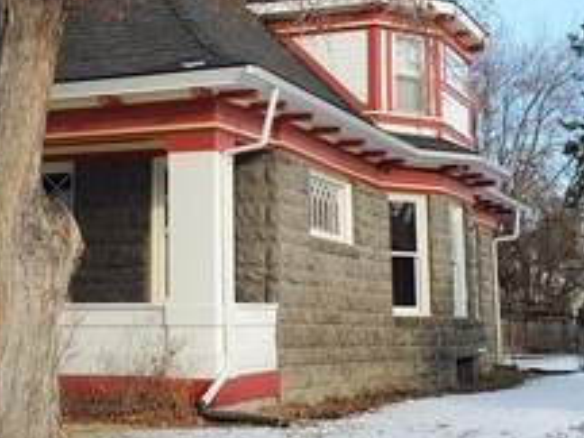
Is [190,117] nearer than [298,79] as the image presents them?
Yes

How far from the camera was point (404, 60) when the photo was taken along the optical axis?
20053mm

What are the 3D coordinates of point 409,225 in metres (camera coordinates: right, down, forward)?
(1.82, 0.10, 20.32)

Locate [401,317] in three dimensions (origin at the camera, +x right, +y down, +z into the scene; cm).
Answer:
(165, 151, 1989)

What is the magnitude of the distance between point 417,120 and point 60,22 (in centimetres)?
1067

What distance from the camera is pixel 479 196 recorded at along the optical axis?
2354 cm

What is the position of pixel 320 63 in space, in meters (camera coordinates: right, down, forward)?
(0.43, -2.42, 19.72)

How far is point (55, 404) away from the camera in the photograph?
1002cm

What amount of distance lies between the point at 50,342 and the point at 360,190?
30.9 ft

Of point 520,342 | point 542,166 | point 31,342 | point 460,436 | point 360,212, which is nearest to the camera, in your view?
point 31,342

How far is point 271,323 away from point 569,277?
1168 inches

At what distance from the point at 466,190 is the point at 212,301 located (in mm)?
9250

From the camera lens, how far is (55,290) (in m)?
9.91

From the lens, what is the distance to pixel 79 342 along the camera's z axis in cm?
1420

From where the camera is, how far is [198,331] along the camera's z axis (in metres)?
13.8

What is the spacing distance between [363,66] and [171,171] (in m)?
6.26

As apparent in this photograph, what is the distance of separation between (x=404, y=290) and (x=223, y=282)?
267 inches

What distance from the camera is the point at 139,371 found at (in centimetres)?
1393

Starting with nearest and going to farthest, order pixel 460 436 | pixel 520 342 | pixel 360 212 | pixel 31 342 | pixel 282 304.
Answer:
pixel 31 342, pixel 460 436, pixel 282 304, pixel 360 212, pixel 520 342

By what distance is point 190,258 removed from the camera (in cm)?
1389

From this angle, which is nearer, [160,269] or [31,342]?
[31,342]

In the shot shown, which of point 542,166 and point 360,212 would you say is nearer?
point 360,212

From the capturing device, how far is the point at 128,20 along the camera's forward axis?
1582 centimetres
